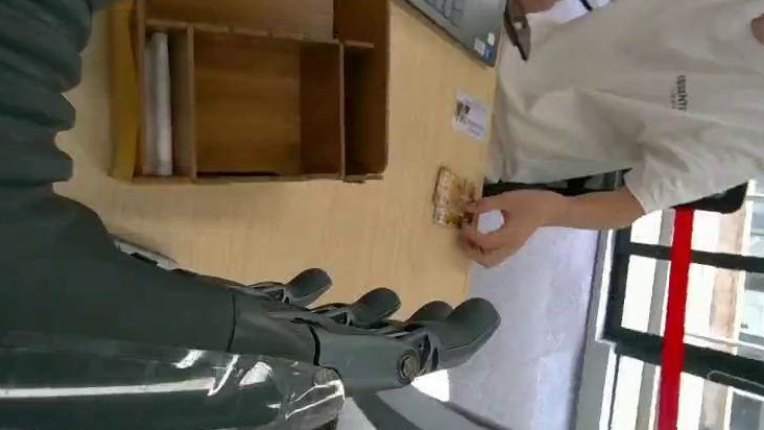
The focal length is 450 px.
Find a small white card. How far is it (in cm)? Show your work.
Pixel: (470, 114)
Opposite edges: (468, 134), (474, 100)
Size in pixels = √((474 − 468)² + (134 − 100)²) = 35 px
Actual size ≈ 5.3 cm
Distance from the camera = focal length × actual size / size in pixels = 450 × 5.3 / 35 = 68.1 cm
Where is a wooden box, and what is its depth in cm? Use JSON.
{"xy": [286, 15], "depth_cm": 36.0}
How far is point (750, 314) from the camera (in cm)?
284.7
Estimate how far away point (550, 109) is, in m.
1.052
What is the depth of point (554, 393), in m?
2.892
